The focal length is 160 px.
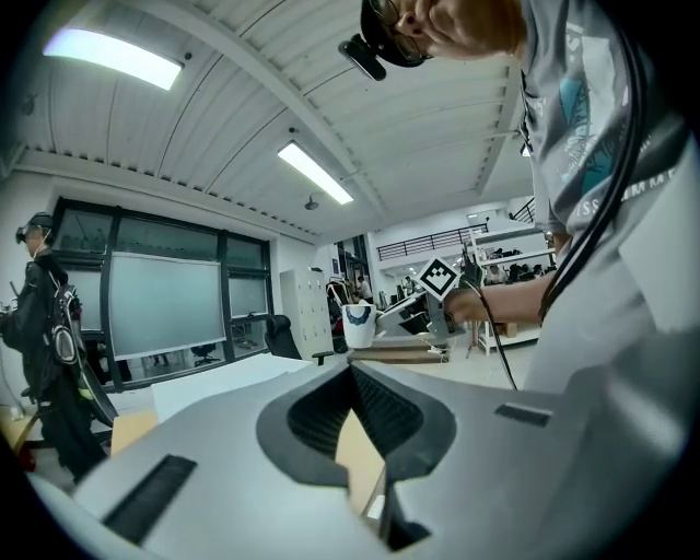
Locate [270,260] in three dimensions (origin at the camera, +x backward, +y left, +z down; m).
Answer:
(-3.278, 1.686, -0.405)

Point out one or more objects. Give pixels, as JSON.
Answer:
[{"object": "cup", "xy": [358, 326]}]

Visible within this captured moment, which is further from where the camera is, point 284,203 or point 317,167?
point 284,203

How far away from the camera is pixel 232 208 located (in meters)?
2.365

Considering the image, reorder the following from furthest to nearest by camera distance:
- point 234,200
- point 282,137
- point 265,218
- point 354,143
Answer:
point 265,218, point 234,200, point 354,143, point 282,137

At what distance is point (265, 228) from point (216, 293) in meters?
1.608

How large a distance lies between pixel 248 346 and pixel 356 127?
12.442 feet

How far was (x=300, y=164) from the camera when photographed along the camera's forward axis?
64.49 inches

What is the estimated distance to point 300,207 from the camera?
337.1cm

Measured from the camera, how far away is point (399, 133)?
5.768 feet

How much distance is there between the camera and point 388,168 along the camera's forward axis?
256.9 cm

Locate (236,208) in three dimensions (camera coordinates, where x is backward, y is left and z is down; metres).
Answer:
(-2.441, 2.005, -1.268)

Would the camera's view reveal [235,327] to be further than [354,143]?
Yes

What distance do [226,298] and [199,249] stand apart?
3.071 ft

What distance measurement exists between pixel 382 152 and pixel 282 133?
145.5 centimetres

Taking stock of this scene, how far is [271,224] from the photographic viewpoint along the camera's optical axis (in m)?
3.192

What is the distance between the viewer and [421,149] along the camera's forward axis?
2.094m

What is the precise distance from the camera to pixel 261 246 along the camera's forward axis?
10.989ft
